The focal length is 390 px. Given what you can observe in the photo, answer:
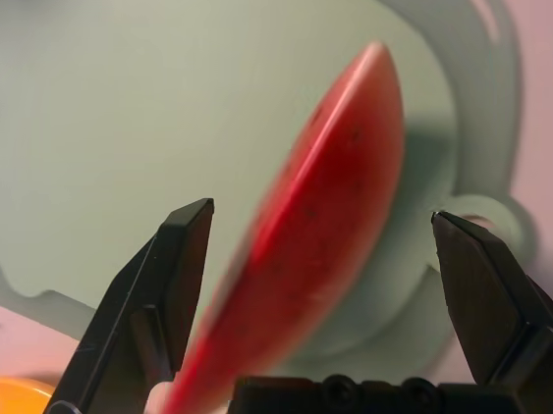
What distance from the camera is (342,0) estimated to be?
15.2cm

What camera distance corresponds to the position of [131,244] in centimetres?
20.8

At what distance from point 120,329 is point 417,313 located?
118mm

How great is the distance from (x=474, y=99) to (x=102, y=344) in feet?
0.454

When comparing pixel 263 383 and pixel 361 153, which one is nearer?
pixel 263 383

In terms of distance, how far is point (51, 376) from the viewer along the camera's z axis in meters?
0.239

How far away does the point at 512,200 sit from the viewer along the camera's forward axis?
0.453 feet

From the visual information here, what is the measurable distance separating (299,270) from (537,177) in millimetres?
94

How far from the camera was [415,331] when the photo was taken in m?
0.154

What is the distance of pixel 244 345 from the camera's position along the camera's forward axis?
11.4cm

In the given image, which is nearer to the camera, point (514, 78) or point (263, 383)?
point (263, 383)

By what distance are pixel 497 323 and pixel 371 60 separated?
0.239ft

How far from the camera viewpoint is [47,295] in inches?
9.22

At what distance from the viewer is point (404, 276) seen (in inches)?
5.97

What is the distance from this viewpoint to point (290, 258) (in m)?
0.113

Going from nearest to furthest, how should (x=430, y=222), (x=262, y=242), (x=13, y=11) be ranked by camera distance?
(x=262, y=242) < (x=430, y=222) < (x=13, y=11)

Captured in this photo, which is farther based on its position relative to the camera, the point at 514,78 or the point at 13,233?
the point at 13,233

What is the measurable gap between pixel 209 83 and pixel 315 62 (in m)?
0.052

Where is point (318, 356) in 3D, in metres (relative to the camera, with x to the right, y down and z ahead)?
(0.019, 0.066, 0.172)

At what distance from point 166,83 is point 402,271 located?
0.455ft

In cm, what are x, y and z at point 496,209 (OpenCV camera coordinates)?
(7.8, 0.1, 13.5)

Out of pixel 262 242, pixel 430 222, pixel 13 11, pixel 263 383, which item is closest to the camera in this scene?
pixel 263 383

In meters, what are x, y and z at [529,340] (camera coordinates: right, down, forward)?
(0.051, 0.027, 0.076)
